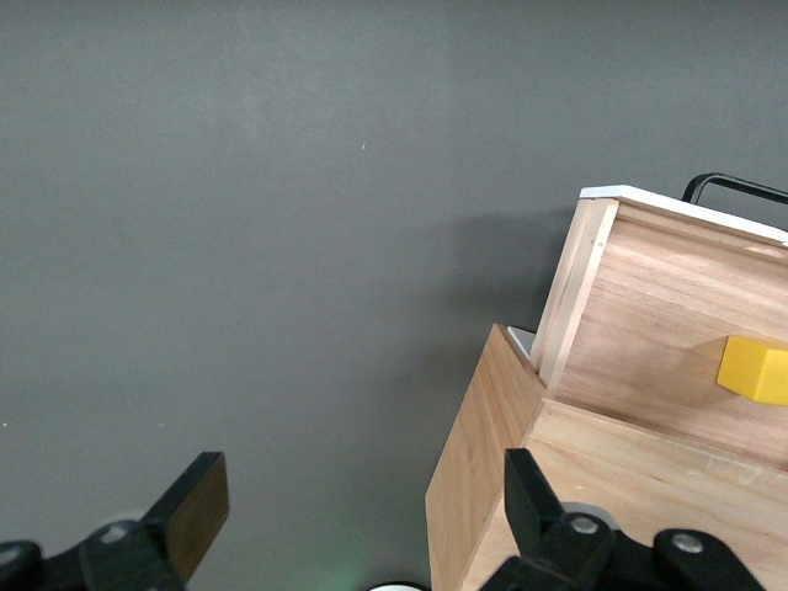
**Question:** Quick one: lateral offset from the jaws to the block near (754, 369)? Measure in centimeters.
**Answer:** It's 32.8 centimeters right.

**Question:** Find the left/right offset of the handle near (720, 179) relative to the tips of the gripper. Measure in centimeters.
**Answer:** Approximately 28.0 centimeters right.

**Question:** Please report the distance between the lens and the handle near (720, 179). Measure in centimeters.
**Answer:** Maybe 39.5 centimeters.

**Question:** In the wrist-mounted camera's frame, is an up or a down shift needed to point at the handle near (720, 179)?
**Answer:** Camera frame says up.

**Question:** camera to the block near (754, 369) distance pls
Measure in centimeters.
**Answer:** The camera is 42.2 centimeters from the block near (754, 369).

